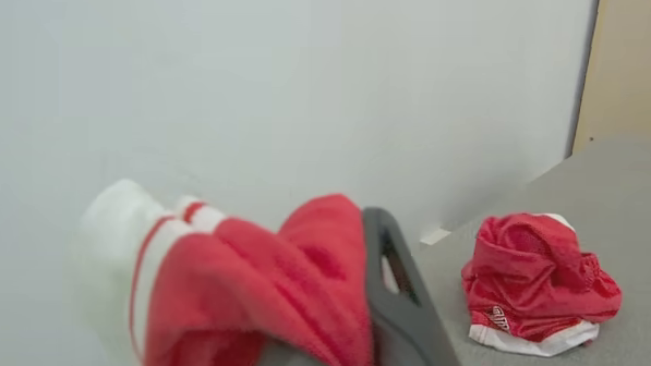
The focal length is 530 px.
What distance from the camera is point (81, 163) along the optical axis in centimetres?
56.3

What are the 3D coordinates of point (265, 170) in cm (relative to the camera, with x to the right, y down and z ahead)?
(-8.5, -1.8, 76.2)

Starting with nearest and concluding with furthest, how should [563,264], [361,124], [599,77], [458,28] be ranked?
[563,264] < [361,124] < [458,28] < [599,77]

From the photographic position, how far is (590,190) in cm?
84.6

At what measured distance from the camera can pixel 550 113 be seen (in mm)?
1535

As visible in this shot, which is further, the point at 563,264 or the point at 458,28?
the point at 458,28

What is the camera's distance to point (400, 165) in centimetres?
102.1

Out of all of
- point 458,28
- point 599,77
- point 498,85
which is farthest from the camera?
point 599,77

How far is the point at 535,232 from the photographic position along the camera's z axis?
49.7 cm

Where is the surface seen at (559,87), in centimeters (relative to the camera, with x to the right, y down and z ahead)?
(68.5, -28.0, 152.9)

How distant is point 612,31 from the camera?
1.497 m

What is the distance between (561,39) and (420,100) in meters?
0.686

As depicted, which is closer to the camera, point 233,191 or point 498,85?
point 233,191

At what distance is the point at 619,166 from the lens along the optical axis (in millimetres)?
949

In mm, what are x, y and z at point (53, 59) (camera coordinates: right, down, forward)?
(-261, -120, 517)

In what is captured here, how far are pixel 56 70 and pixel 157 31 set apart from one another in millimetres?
117

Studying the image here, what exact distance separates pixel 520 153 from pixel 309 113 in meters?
0.857

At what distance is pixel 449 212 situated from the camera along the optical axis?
1.217m

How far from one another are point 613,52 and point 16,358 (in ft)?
5.267

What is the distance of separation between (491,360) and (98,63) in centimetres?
49.4

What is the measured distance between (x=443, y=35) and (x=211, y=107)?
0.534 meters

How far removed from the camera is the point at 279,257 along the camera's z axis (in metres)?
0.089
